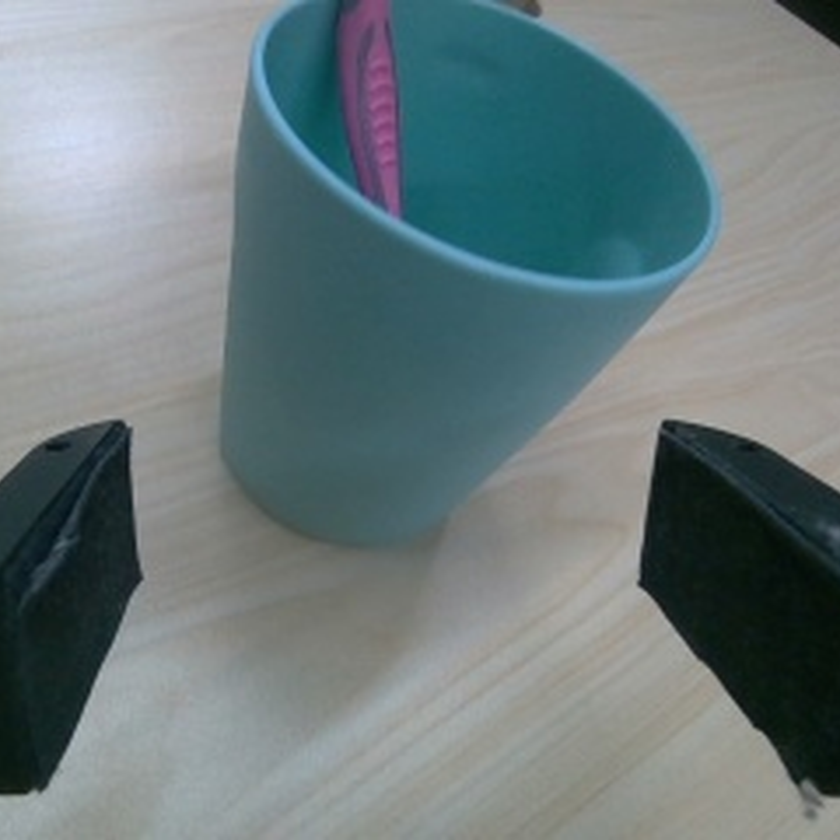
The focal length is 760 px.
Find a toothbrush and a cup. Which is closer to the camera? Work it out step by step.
Toothbrush: pixel (369, 92), depth ≈ 14.9 cm
Cup: pixel (432, 295), depth ≈ 11.1 cm
Comparison: 11.1 < 14.9
Closer: cup
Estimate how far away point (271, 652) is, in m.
0.17
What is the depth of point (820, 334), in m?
0.30
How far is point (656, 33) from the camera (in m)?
0.44
